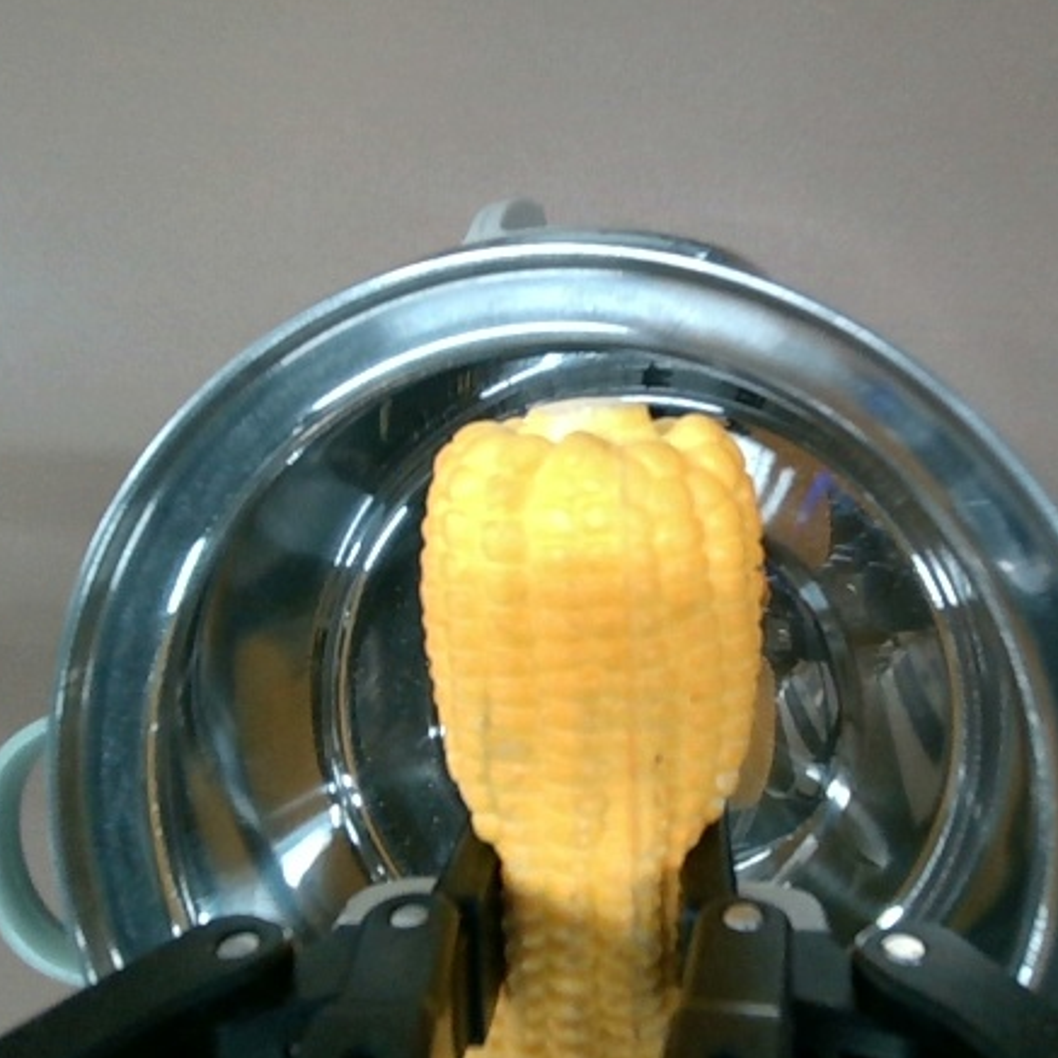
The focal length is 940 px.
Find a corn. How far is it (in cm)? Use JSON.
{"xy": [594, 533], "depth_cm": 12.1}
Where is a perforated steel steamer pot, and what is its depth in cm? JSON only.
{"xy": [238, 734], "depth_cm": 24.3}
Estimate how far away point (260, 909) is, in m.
0.24
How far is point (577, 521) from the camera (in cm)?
12.1
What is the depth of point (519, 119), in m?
0.33
